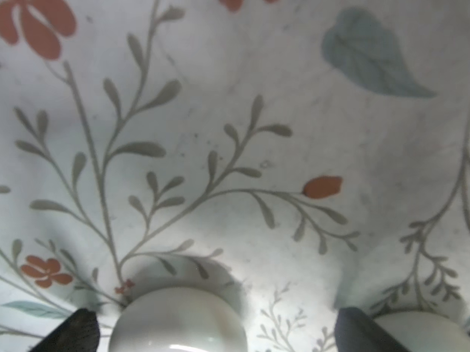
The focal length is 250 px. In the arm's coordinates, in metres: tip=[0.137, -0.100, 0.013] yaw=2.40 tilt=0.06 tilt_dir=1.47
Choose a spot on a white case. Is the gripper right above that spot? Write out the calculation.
White case: at (177, 342)
Going straight down, the gripper lands at: (213, 320)
Gap right in the image ~ -0.012 m
Gap up in the image ~ 0.008 m (measured in the arm's xy plane; from this camera angle, the point appears below the landing spot)
Image right, in the arm's axes = (cos(yaw), sin(yaw)) = (cos(2.40), sin(2.40)) = (-0.737, 0.675)
Image up, in the arm's axes = (-sin(yaw), cos(yaw)) = (-0.675, -0.737)
Move = gap right * image right + gap up * image up = -0.012 * (-0.737, 0.675) + 0.008 * (-0.675, -0.737) = (0.003, -0.014) m
Goal = tip + move = (0.137, -0.100) + (0.003, -0.014) = (0.140, -0.114) m
Length of the move = sqrt(0.003**2 + (-0.014)**2) = 0.014 m
Lined up (within 0.02 m)? 0.014 < 0.02, so yes
